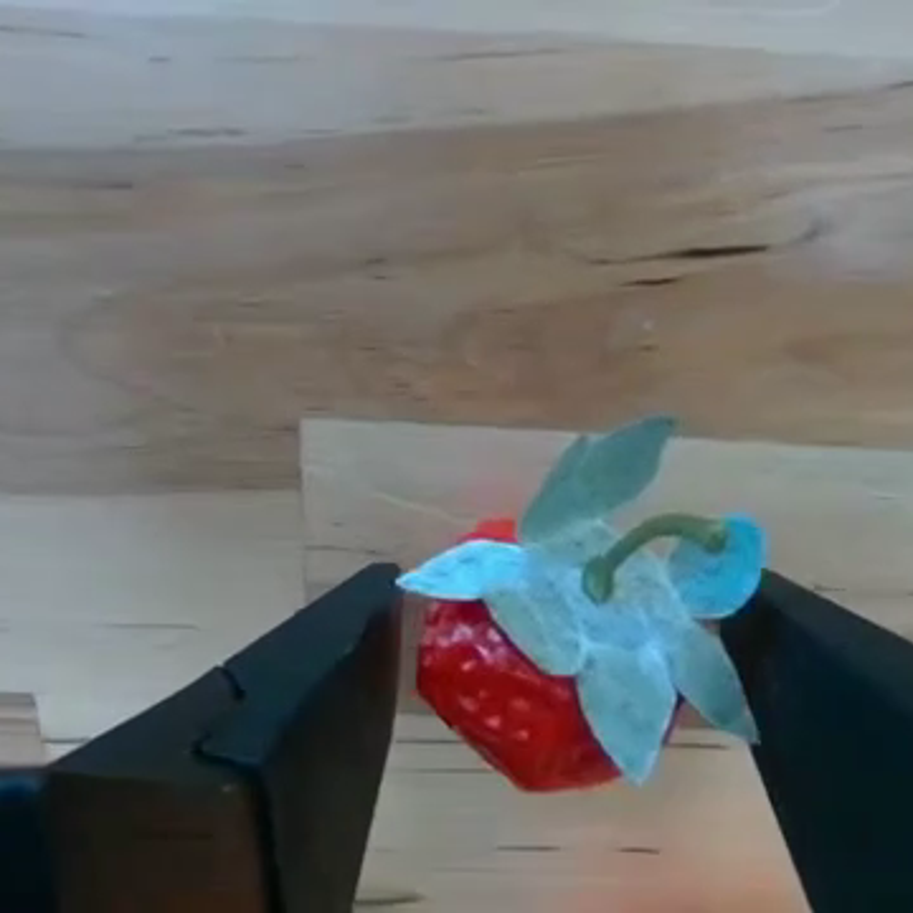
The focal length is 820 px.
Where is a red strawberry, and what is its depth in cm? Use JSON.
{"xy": [505, 706], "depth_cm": 8.2}
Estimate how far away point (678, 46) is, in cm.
8.7
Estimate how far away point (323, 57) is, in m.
0.087
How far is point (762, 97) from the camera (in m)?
0.088
